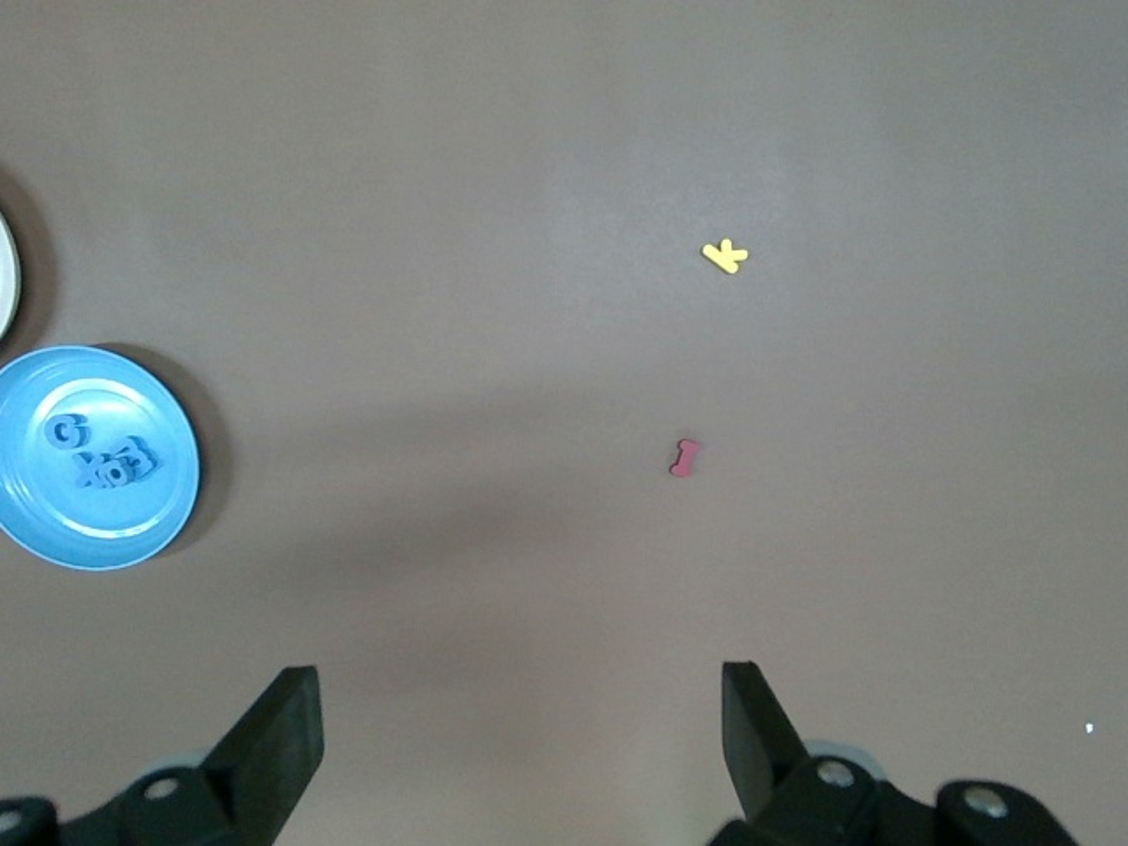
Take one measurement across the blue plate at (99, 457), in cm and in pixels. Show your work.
True span ≈ 19.6 cm
Edge pixels: (99, 349), (99, 568)
Span in the image = 568 - 349 = 219 px
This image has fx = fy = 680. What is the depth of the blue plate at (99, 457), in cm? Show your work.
Depth = focal length * true span / span in the image = 680 * 19.6 / 219 = 60.9 cm
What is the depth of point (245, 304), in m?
0.583
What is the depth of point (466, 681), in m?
0.640
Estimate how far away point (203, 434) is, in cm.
60.3
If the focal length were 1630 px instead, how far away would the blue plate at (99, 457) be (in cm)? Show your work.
Depth = focal length * true span / span in the image = 1630 * 19.6 / 219 = 145.9 cm
